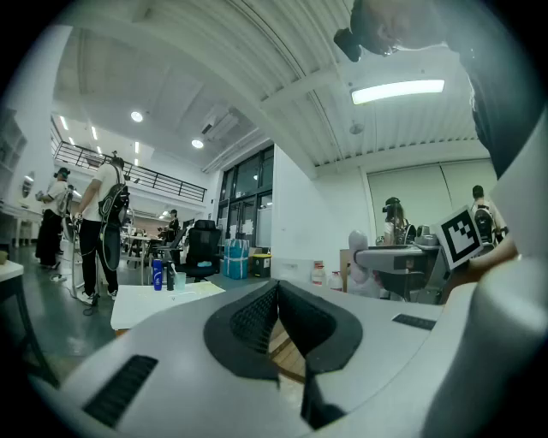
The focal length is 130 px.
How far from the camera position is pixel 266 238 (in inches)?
150.17

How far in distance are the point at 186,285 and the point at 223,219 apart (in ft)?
15.70

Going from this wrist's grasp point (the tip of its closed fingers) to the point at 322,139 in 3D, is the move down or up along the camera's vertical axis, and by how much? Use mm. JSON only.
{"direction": "up", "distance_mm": 1399}

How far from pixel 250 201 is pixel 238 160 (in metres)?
2.06

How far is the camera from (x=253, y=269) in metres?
2.98

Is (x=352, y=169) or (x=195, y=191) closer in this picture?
(x=352, y=169)

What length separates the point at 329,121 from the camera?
60.83 inches

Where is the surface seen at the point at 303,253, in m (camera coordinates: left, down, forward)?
(-0.610, 0.756, 2.704)

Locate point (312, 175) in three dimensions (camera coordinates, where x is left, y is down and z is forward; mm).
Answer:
(-827, -943, 2702)

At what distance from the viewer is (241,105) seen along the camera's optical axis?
1.18m

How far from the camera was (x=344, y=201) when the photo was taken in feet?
7.78

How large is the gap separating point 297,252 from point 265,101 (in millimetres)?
2743

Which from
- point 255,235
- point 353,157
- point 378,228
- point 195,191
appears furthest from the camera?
point 195,191

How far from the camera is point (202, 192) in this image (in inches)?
229.26

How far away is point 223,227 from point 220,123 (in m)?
3.93

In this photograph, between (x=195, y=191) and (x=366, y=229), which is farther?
(x=195, y=191)

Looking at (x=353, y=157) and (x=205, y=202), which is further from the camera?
(x=205, y=202)

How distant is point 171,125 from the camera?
3.61 meters

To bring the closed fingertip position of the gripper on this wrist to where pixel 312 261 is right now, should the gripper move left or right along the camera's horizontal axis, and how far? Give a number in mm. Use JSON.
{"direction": "right", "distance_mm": 736}

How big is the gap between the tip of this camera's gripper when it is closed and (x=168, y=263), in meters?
0.81

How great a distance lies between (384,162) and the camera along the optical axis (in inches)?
74.99

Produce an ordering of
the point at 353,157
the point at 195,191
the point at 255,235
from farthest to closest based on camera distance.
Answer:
the point at 195,191 → the point at 255,235 → the point at 353,157

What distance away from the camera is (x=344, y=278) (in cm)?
198.0

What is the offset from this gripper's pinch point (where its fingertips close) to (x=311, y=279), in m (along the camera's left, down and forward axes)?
(-0.690, 1.125, 2.219)

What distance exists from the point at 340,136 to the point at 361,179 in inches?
37.42

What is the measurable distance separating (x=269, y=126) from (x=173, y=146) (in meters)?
5.52

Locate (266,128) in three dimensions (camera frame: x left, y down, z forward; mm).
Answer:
(114, -1217, 1542)
